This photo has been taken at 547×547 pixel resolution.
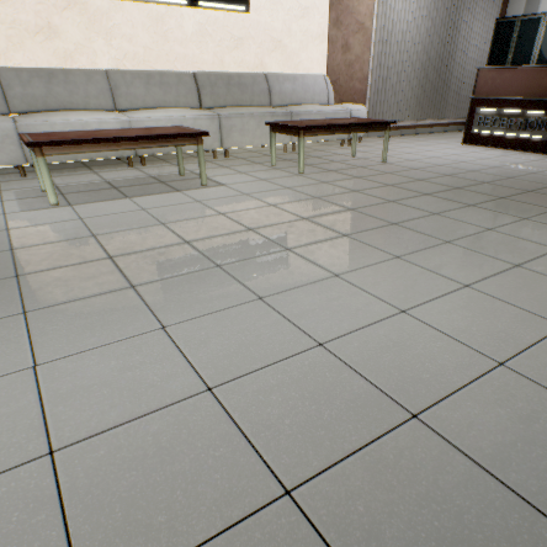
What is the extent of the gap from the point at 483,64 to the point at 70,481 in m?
11.4

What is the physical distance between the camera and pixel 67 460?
1.11m

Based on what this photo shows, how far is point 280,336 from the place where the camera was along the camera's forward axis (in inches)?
66.0

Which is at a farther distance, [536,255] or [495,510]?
[536,255]

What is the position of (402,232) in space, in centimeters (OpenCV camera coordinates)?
(96, -29, 293)

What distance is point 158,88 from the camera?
592cm

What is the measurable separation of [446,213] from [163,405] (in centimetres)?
291

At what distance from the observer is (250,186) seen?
14.3ft

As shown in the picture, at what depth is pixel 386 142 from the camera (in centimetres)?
556

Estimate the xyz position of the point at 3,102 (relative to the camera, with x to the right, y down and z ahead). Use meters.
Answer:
(-3.15, -1.95, 5.06)

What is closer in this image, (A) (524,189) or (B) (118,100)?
(A) (524,189)

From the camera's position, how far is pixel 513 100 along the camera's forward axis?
649cm

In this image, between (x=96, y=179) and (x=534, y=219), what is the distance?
4.47 m

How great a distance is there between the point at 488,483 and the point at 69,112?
18.6 ft

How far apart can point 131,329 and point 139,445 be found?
70 centimetres

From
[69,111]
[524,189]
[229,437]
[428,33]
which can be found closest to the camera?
[229,437]

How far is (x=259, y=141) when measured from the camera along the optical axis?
626cm

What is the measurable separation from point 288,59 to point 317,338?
6.62 meters

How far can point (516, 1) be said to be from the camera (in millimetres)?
9254

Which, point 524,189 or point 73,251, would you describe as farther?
point 524,189

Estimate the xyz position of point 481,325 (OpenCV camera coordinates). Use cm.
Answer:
(94, 24, 172)

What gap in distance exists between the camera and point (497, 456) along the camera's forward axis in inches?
42.0

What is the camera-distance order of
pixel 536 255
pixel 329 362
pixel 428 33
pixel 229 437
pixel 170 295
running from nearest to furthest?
pixel 229 437 < pixel 329 362 < pixel 170 295 < pixel 536 255 < pixel 428 33
